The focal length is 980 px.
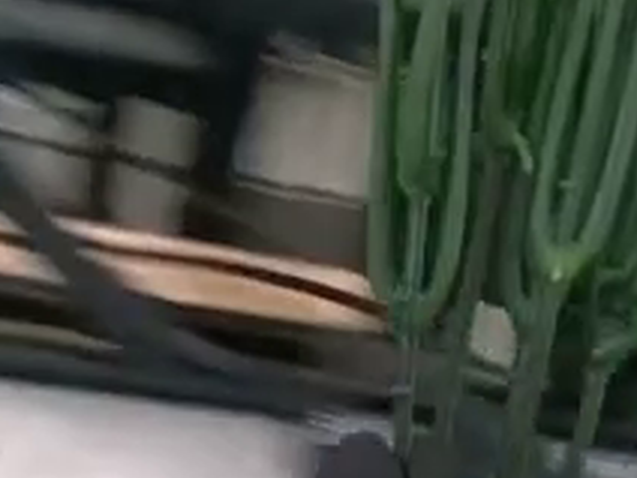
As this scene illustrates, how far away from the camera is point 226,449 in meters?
0.471

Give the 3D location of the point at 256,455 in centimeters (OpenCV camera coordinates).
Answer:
(-3.1, 10.7, 47.2)

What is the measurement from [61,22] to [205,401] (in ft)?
1.455

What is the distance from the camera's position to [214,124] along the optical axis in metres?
0.845

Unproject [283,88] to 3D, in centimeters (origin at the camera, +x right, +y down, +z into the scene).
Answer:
(-3.0, -12.7, 84.4)

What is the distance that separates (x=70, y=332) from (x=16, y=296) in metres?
0.042

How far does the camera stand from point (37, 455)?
43.4cm

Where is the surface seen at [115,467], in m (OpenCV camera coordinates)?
(-0.094, 0.106, 0.440)

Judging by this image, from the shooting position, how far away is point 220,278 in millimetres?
602

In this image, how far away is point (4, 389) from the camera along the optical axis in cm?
47.0

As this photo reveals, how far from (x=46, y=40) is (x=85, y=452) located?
462 millimetres

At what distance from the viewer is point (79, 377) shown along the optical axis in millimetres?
482

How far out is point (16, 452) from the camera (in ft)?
1.418

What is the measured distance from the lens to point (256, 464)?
0.467 meters

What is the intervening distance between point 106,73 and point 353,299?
1.104 ft

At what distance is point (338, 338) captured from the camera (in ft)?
1.855

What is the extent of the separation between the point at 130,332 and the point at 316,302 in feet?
0.482
